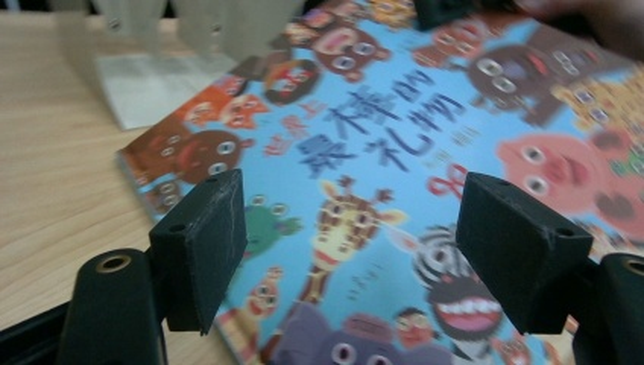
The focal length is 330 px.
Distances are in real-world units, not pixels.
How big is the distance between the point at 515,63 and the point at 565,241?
0.179m

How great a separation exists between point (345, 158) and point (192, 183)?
0.096 m

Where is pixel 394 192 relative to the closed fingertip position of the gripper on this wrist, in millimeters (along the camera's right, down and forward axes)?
(29, -3, 61)

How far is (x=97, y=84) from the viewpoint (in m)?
0.264

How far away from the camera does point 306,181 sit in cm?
18.7

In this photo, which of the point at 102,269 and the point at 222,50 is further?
the point at 222,50

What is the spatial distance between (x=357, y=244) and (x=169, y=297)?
0.107m

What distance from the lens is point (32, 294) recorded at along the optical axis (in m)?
0.156

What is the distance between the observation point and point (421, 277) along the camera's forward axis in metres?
0.153

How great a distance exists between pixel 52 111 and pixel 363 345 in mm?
288

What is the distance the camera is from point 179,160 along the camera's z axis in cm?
21.5

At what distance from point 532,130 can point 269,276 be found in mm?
162

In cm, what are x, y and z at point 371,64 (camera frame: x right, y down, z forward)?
(3.3, -8.0, 22.2)

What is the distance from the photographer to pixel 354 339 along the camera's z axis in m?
0.142

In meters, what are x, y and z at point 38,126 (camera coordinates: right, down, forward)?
(-0.209, -0.041, 0.241)

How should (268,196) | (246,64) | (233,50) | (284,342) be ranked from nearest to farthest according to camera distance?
(284,342) → (268,196) → (246,64) → (233,50)

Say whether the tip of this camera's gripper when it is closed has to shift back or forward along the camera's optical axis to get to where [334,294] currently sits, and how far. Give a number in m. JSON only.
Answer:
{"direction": "forward", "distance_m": 0.040}

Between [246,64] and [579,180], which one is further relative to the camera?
[246,64]

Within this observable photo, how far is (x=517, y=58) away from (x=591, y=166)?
0.078 meters

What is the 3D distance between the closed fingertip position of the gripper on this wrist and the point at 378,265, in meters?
0.057

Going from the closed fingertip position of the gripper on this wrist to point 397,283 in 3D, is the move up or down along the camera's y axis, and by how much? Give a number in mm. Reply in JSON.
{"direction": "down", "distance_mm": 39}

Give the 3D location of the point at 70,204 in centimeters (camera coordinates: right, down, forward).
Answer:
(-15.3, 1.3, 19.9)

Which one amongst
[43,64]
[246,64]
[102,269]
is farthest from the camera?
[43,64]

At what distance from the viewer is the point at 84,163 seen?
8.91 inches

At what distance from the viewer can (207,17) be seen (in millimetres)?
327

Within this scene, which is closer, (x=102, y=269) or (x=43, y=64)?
(x=102, y=269)

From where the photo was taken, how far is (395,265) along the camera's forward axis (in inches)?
6.15
